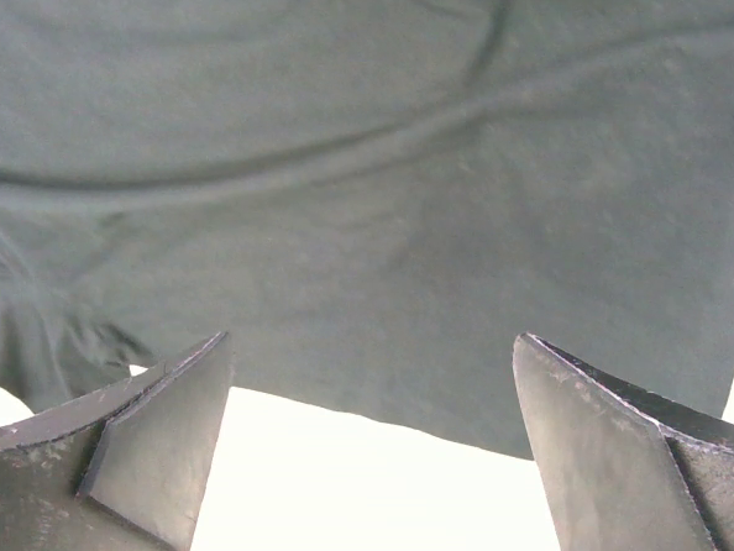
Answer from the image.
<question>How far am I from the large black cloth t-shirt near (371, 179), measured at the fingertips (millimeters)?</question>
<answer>around 141 millimeters</answer>
